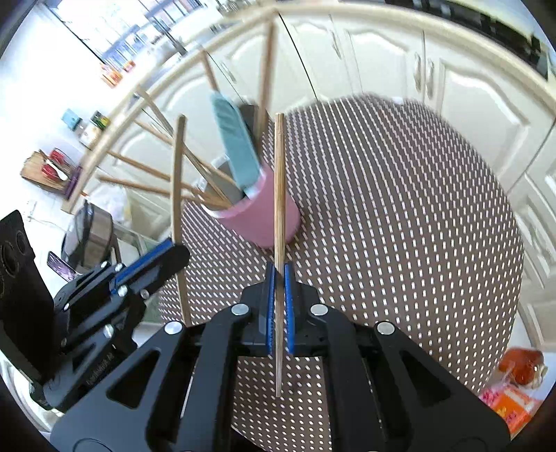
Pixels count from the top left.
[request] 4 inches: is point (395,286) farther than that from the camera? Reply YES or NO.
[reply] YES
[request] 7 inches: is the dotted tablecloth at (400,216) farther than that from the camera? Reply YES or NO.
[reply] YES
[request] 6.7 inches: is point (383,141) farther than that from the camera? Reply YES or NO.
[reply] YES
